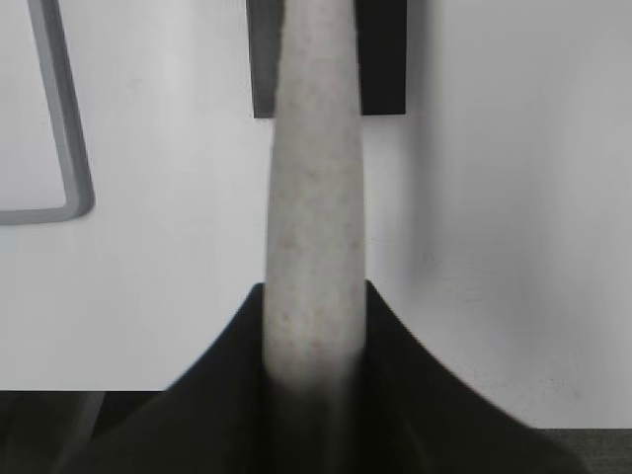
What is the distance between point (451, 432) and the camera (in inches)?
2.44

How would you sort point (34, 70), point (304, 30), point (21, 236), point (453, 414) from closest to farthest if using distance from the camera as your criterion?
point (453, 414)
point (304, 30)
point (34, 70)
point (21, 236)

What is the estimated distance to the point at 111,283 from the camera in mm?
277

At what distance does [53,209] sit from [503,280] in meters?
0.248

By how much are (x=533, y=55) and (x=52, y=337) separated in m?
0.305

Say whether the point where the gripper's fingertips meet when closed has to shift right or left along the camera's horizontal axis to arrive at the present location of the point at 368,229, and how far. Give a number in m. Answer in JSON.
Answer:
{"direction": "right", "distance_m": 0.029}

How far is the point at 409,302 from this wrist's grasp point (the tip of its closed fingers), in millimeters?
166

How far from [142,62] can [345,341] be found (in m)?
0.213

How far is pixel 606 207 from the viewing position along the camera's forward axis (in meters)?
0.261

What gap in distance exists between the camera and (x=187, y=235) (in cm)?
26.9

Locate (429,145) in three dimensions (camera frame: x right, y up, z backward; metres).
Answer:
(0.058, 0.038, -0.255)

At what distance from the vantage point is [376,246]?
0.881ft

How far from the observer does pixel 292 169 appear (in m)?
0.087

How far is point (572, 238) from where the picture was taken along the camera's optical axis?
266 mm

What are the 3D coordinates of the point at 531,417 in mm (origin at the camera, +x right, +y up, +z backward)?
(128, -119, -293)

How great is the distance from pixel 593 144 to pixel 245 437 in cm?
25.3

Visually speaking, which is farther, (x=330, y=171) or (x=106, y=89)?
(x=106, y=89)

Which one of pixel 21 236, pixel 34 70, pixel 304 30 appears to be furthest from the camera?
pixel 21 236

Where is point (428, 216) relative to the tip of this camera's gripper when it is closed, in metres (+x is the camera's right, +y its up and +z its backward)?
(0.061, 0.027, -0.143)

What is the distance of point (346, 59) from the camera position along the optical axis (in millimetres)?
92

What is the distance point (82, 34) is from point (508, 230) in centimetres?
24.3

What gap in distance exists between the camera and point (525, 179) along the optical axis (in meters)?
0.258

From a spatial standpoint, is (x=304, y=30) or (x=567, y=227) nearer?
(x=304, y=30)

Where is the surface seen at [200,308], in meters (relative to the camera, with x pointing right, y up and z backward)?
(-0.067, -0.052, -0.280)

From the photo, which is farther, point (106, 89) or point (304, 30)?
point (106, 89)

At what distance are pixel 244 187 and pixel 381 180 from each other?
0.243ft

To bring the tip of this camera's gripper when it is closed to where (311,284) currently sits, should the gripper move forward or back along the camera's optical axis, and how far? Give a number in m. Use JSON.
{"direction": "back", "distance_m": 0.038}
